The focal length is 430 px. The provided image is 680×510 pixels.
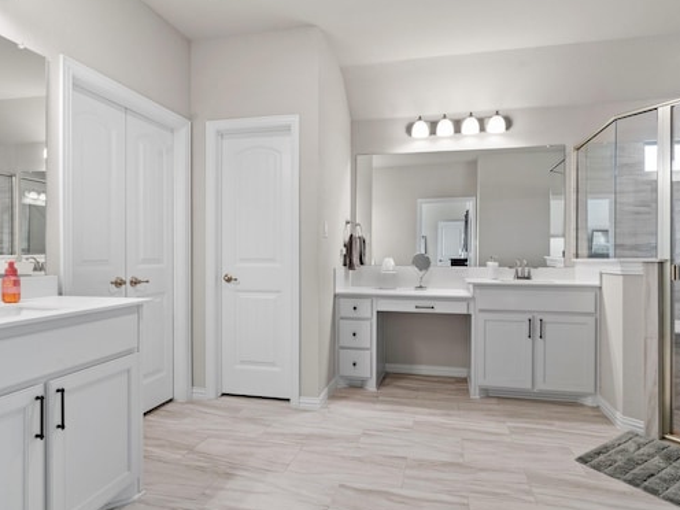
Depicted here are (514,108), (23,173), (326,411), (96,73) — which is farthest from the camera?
(514,108)

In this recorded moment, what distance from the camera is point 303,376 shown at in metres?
3.08

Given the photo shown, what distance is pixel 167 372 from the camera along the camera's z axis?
3156 mm

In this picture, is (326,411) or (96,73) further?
(326,411)

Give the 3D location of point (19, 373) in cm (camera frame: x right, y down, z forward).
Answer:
(-103, 38, 140)

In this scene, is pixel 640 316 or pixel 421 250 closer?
pixel 640 316

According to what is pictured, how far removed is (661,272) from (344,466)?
220 cm

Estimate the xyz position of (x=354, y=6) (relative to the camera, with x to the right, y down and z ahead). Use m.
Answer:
(0.10, -1.62, 2.75)

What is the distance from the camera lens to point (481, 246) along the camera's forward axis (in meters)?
3.69

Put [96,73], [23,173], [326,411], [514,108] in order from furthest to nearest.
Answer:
[514,108]
[326,411]
[96,73]
[23,173]

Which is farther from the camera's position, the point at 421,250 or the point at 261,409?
the point at 421,250

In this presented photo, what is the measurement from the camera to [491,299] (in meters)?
3.21

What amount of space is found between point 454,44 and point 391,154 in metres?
1.05

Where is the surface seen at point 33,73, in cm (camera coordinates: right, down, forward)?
(-145, -86, 204)

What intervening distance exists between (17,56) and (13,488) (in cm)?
180

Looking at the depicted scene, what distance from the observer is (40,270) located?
2.08m

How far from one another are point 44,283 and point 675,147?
11.8 ft

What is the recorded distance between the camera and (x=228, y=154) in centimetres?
324

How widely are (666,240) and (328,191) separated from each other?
2243 mm

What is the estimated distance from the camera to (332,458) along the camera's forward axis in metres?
2.33

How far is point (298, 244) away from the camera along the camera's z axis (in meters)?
3.06

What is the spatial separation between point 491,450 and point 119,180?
2.75 m

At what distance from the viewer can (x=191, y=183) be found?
3224 mm
